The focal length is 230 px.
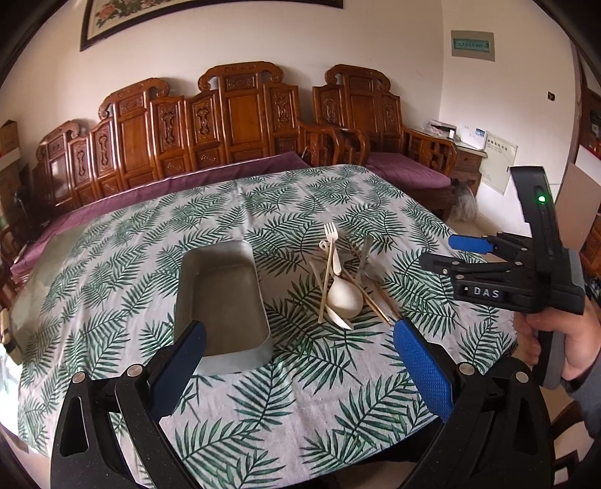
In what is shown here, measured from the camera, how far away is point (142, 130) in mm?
1005

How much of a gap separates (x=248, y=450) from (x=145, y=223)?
0.612 m

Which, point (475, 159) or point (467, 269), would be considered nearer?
point (467, 269)

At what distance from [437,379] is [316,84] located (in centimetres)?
165.0

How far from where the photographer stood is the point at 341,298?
33.0 centimetres

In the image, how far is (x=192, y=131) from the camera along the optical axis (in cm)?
112.3

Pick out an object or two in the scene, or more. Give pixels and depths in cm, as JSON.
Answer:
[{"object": "grey rectangular tray", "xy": [222, 297], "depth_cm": 35.7}, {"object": "leaf-print tablecloth", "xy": [301, 395], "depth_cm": 24.1}]

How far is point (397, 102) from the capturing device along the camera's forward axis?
1.356 metres

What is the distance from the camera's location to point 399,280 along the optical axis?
387 mm

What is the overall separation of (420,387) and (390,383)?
0.677 ft

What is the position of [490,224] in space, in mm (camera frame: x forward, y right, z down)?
(1395, 1543, -255)

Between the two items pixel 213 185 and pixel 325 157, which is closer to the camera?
pixel 213 185

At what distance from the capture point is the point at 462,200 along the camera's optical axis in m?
1.461

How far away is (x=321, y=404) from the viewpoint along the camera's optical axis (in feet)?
0.761

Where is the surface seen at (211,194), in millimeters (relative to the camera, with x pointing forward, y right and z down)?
(665, -277, -191)

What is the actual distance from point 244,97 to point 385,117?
1002mm

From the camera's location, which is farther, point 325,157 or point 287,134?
point 287,134

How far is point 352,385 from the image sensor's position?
0.249 metres
